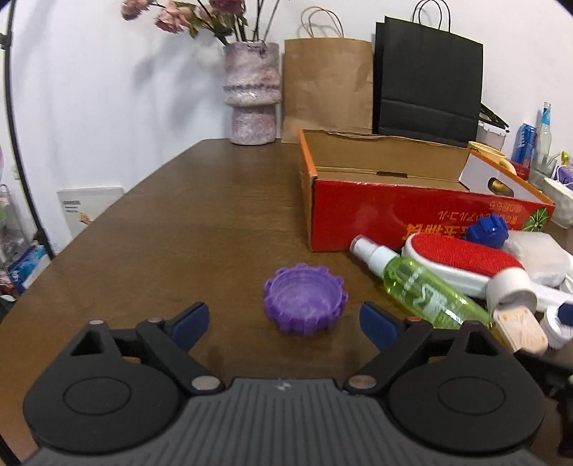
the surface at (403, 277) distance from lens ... 0.18 m
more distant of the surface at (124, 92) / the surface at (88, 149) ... the surface at (88, 149)
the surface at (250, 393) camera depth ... 0.06 m
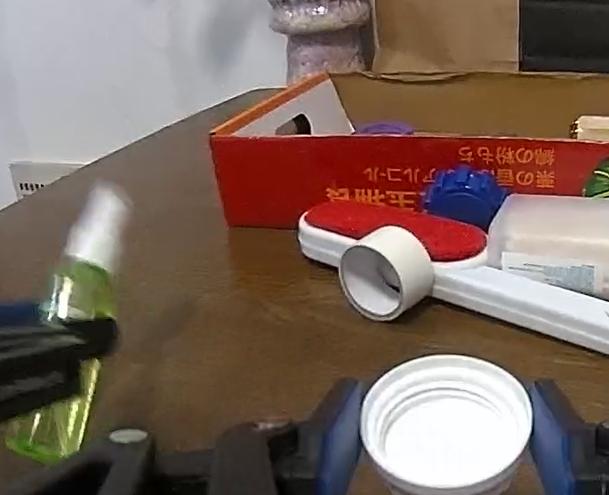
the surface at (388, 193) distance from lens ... 0.43 m
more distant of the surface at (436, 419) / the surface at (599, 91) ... the surface at (599, 91)
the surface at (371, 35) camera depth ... 0.87 m
